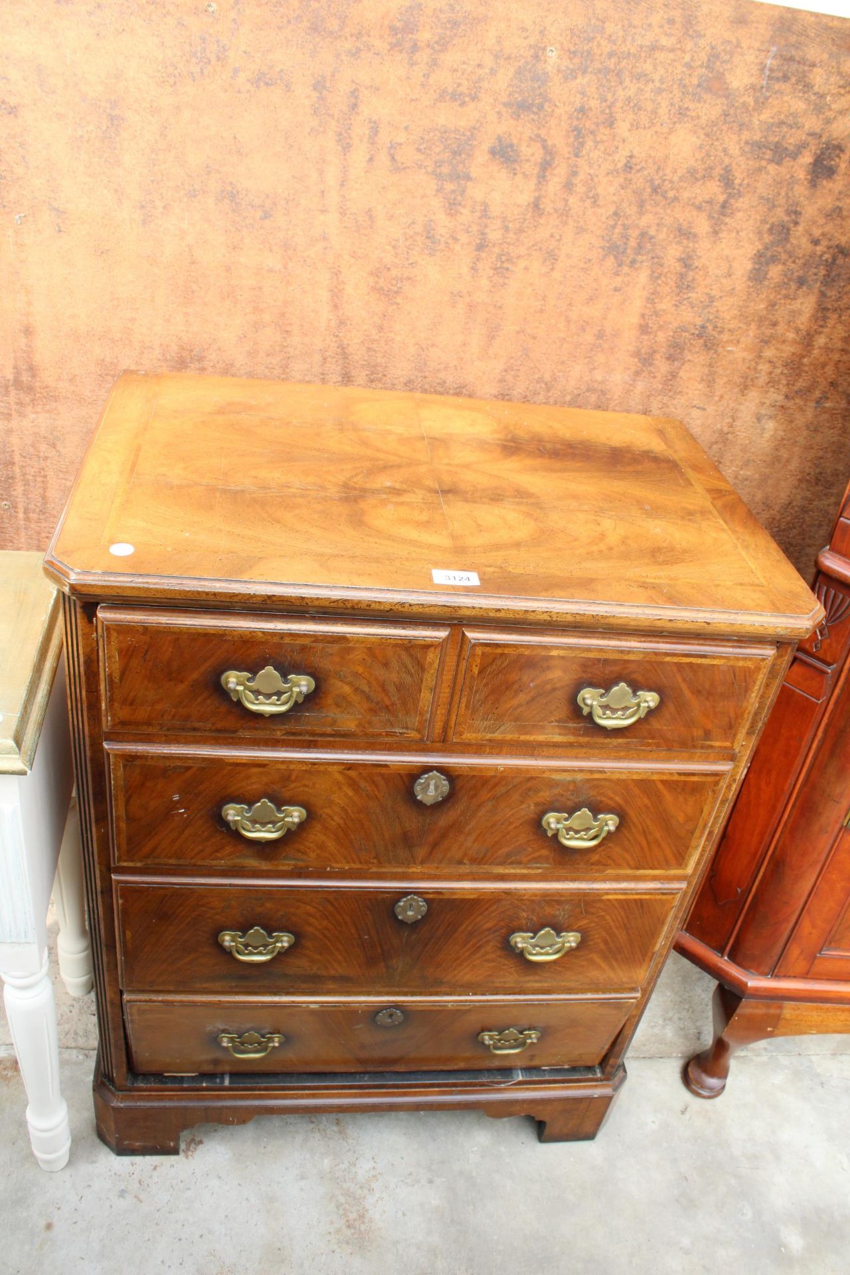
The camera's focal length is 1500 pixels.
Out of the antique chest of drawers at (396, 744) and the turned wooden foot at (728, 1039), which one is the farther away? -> turned wooden foot
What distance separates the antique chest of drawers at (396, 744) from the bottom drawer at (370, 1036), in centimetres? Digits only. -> 41.9
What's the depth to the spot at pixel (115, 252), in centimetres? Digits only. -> 168.5
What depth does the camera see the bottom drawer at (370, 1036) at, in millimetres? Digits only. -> 1691
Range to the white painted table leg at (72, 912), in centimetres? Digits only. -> 185.3
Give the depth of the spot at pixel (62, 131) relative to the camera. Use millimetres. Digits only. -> 1615
